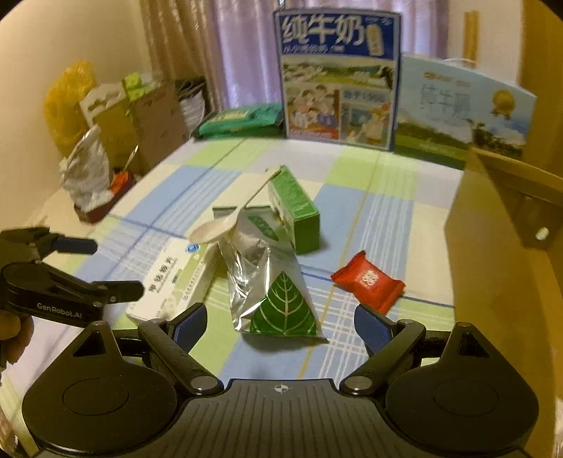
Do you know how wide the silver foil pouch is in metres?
0.078m wide.
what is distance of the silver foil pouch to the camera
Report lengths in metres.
About 0.230m.
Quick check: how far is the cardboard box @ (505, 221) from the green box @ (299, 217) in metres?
Straight line: 0.200m.
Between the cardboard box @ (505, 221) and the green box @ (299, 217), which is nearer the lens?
The cardboard box sits closer.
